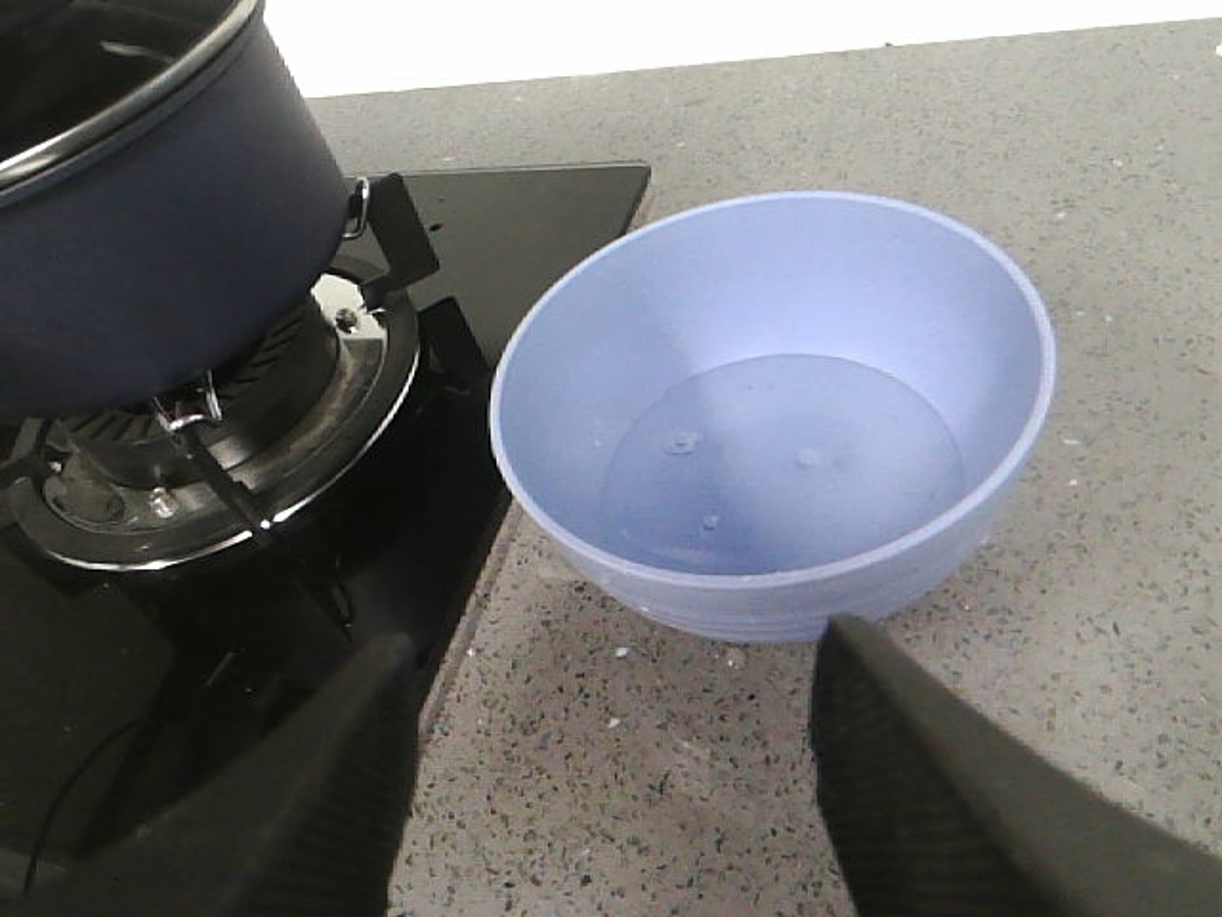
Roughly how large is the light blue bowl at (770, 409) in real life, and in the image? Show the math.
Actual size ≈ 13.9 cm
Opposite edges: (491, 417), (1043, 417)
Apparent size = 1043 - 491 = 552 px
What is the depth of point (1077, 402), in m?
0.31
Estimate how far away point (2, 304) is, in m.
0.27
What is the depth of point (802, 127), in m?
0.46
